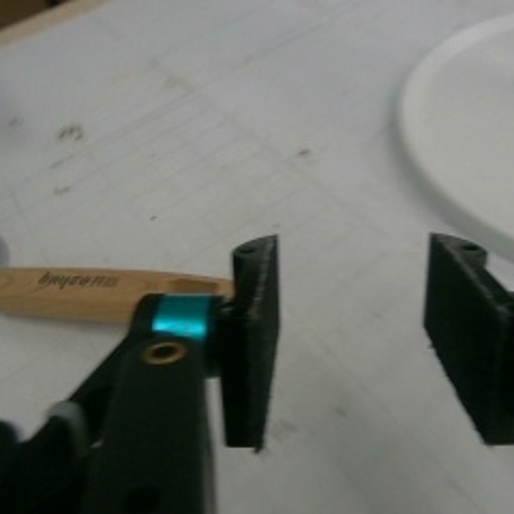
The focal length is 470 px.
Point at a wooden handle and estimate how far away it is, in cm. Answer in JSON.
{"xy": [71, 294], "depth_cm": 18.1}
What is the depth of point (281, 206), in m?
0.227
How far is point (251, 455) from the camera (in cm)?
15.5
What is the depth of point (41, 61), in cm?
36.3
